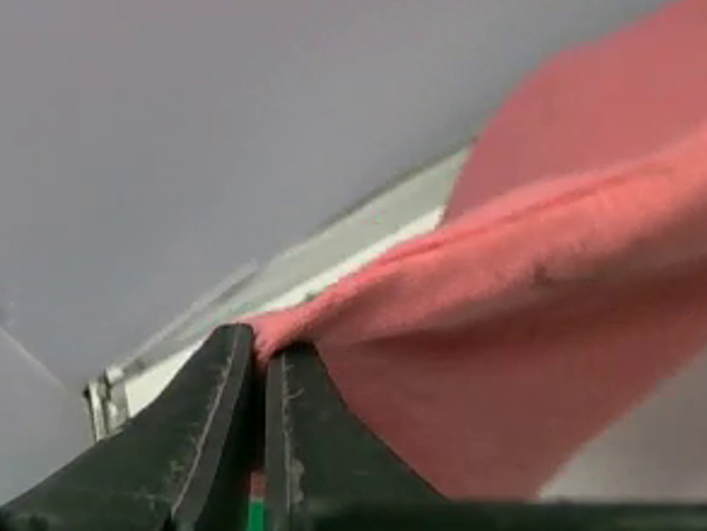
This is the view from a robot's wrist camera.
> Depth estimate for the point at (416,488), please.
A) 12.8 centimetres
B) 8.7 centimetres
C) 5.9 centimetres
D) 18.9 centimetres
B
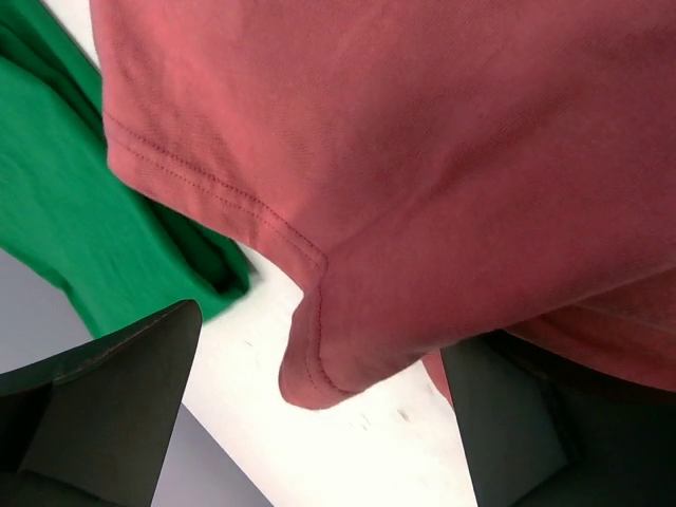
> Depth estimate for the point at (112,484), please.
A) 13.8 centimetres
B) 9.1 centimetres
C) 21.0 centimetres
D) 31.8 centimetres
B
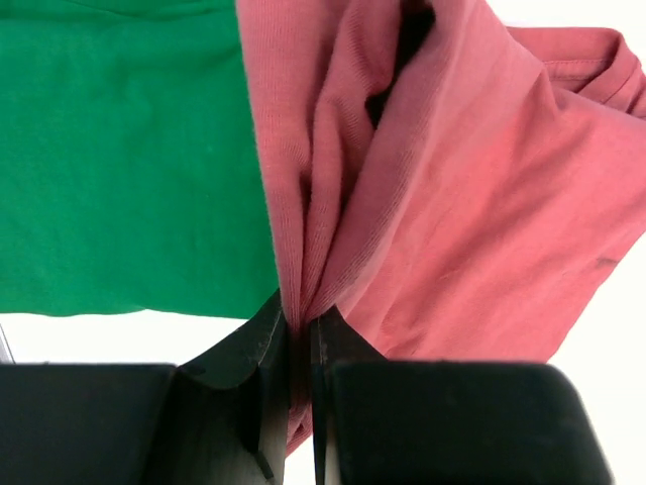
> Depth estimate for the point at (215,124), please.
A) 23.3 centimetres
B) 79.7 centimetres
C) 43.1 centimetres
A
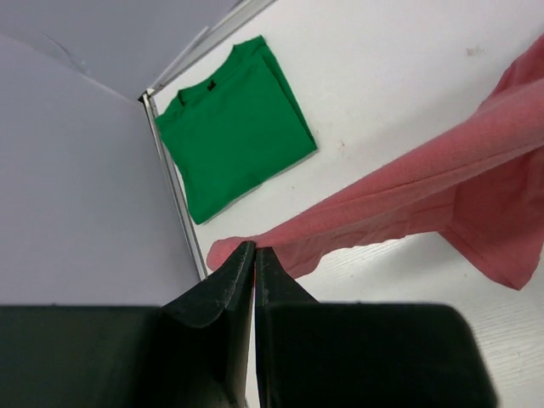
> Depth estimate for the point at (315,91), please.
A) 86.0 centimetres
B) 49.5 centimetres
B
